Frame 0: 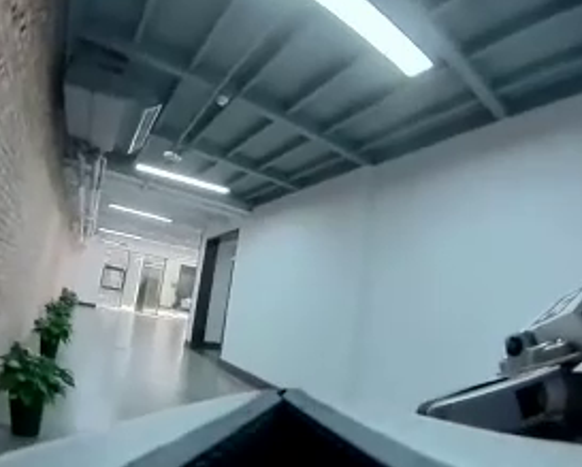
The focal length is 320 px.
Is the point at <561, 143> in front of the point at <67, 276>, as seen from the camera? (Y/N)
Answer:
Y.
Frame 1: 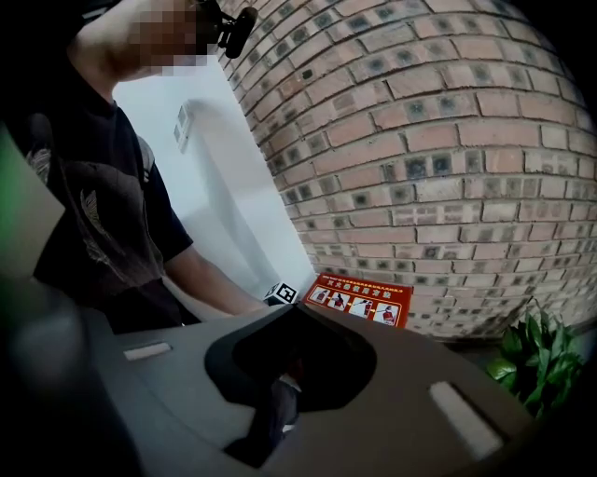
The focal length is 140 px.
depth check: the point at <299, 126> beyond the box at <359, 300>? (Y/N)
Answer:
N.
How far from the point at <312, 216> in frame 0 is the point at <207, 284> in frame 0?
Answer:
The distance separating the point at <207, 284> in frame 0 and the point at <312, 216> in frame 0 is roughly 5.9ft.
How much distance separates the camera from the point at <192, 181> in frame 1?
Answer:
The z-distance from the camera to the point at <192, 181> in frame 1 is 1.5ft.
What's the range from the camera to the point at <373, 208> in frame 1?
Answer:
Along the camera's viewing axis, the point at <373, 208> in frame 1 is 1.2ft out.
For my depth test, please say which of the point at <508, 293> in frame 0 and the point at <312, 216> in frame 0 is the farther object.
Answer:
Of the point at <508, 293> in frame 0 and the point at <312, 216> in frame 0, the more remote from the camera is the point at <312, 216> in frame 0.
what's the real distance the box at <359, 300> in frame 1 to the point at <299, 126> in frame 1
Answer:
Going straight from the box at <359, 300> in frame 1 to the point at <299, 126> in frame 1 covers 1.9ft.
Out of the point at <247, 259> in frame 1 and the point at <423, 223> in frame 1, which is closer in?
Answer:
Depth-wise, of the point at <247, 259> in frame 1 and the point at <423, 223> in frame 1, the nearer is the point at <423, 223> in frame 1.
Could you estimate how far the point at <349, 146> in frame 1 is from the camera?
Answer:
The camera is separated from the point at <349, 146> in frame 1 by 1.0ft.
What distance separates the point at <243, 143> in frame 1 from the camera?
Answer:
From the look of it, the point at <243, 143> in frame 1 is 1.4ft from the camera.
